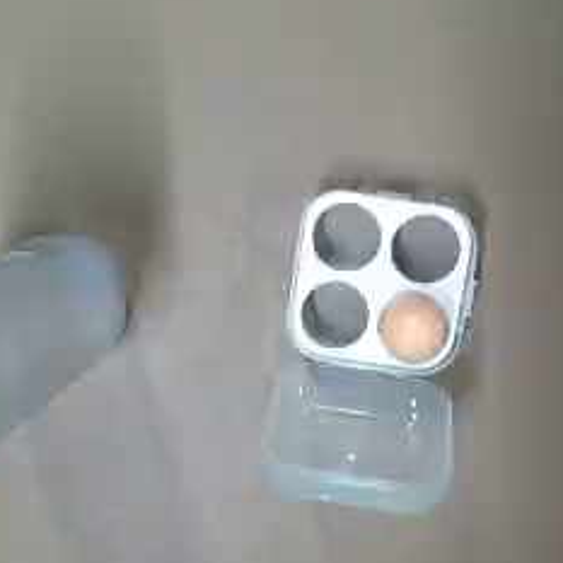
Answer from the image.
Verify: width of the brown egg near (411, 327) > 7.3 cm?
no
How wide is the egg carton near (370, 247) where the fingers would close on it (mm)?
108 mm
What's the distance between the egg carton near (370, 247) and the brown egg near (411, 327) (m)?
0.058 m
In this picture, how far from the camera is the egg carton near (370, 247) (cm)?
56.6 cm
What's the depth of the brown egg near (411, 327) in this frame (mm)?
545 mm
